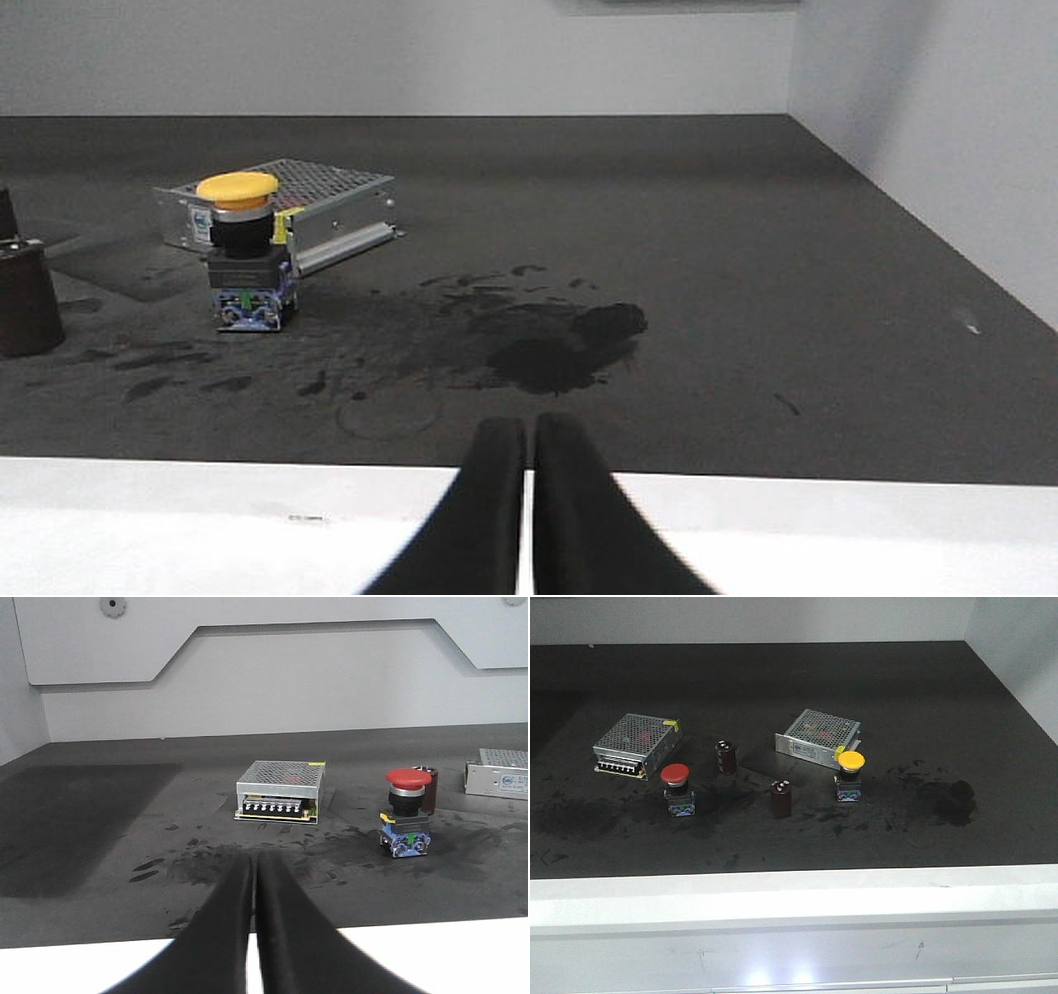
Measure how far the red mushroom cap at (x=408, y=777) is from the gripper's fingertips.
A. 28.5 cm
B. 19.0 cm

A.

